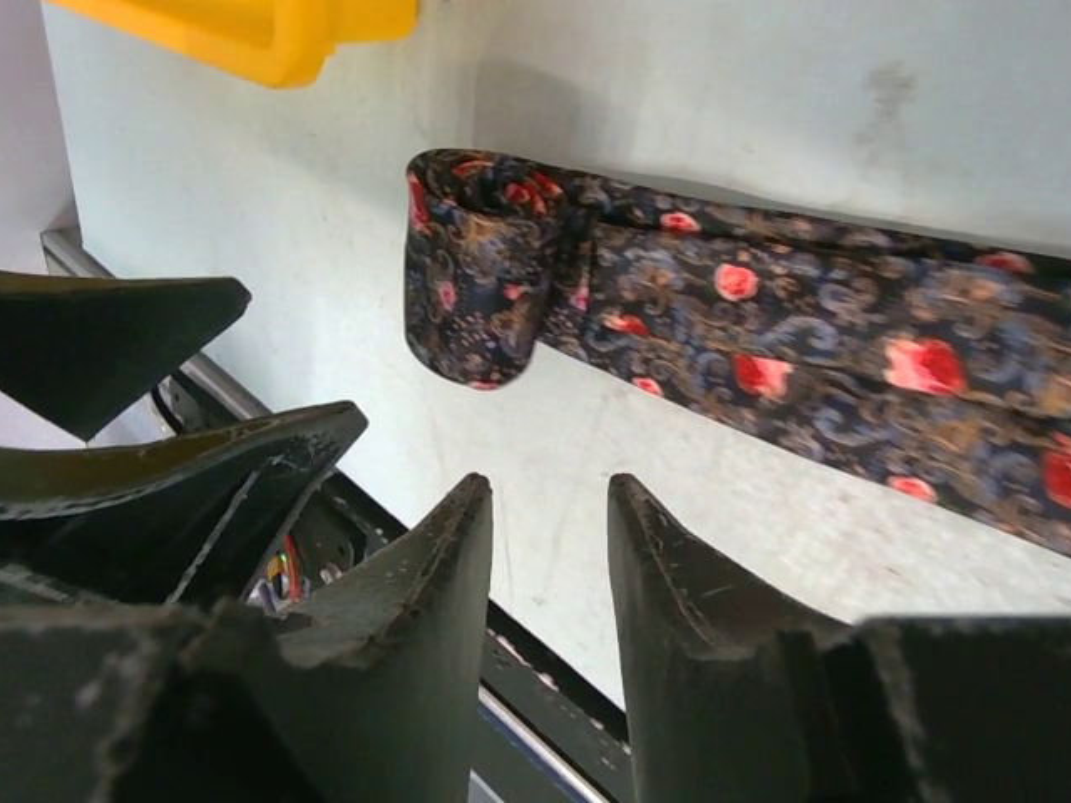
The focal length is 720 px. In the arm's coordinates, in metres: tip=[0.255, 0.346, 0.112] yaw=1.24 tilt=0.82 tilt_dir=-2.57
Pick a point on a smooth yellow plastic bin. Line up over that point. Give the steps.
Smooth yellow plastic bin: pixel (270, 40)
Where the gripper would land: (756, 361)
Error right in the image ≈ -0.142 m
Error up in the image ≈ 0.092 m
Image right, in the arm's axes = (cos(yaw), sin(yaw)) = (cos(1.24), sin(1.24)) = (0.325, 0.946)
Image up, in the arm's axes = (-sin(yaw), cos(yaw)) = (-0.946, 0.325)
Move = error right · image right + error up · image up = -0.142 · (0.325, 0.946) + 0.092 · (-0.946, 0.325) = (-0.133, -0.104) m
New position = tip + move = (0.255, 0.346) + (-0.133, -0.104) = (0.122, 0.242) m
Length of the move = √((-0.133)² + (-0.104)²) = 0.169 m
Already lined up (within 0.02 m)? 0.169 ≥ 0.02, so no
